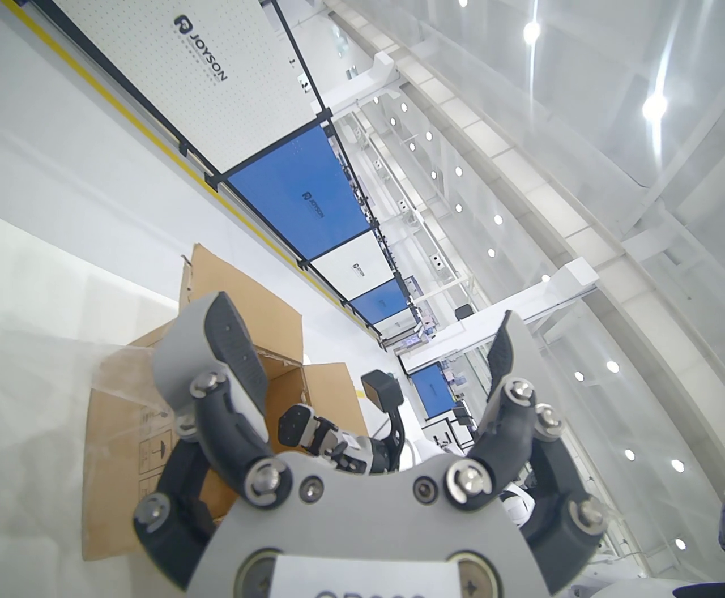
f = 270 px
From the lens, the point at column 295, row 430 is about 1.2ft away.
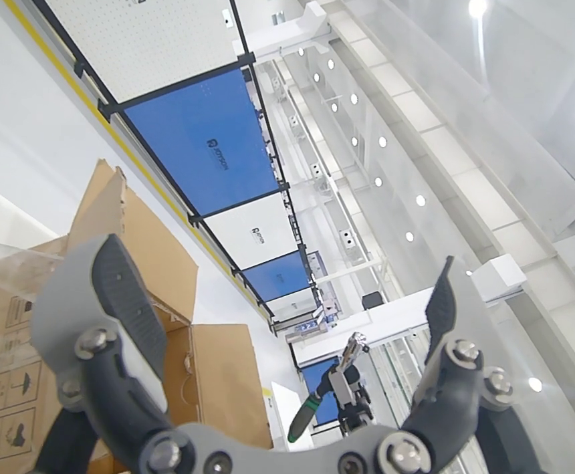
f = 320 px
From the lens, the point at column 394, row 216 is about 26.4ft away.
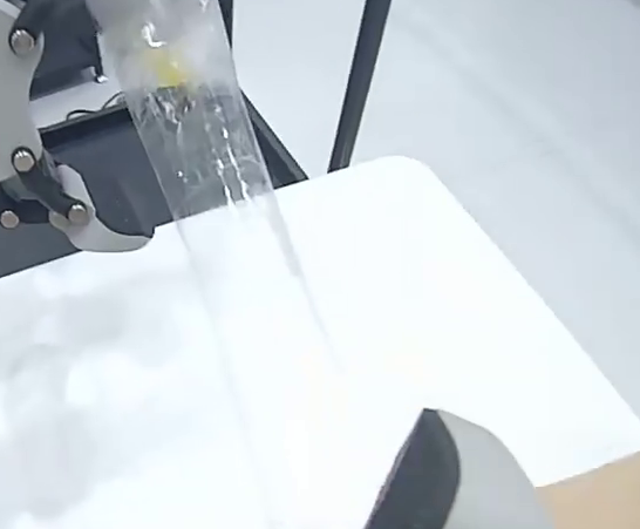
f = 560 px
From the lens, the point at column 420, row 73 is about 5.7ft away.
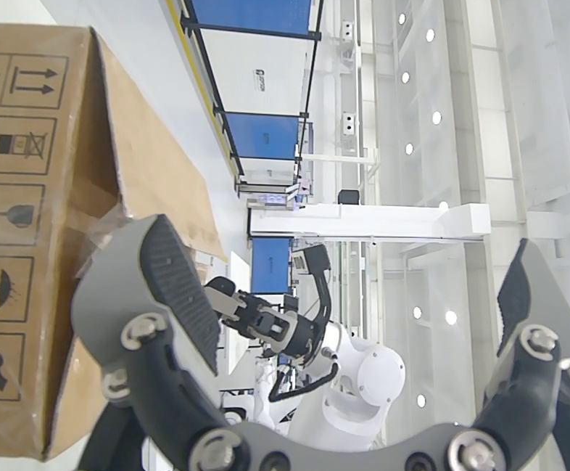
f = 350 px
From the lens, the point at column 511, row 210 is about 14.8ft away.
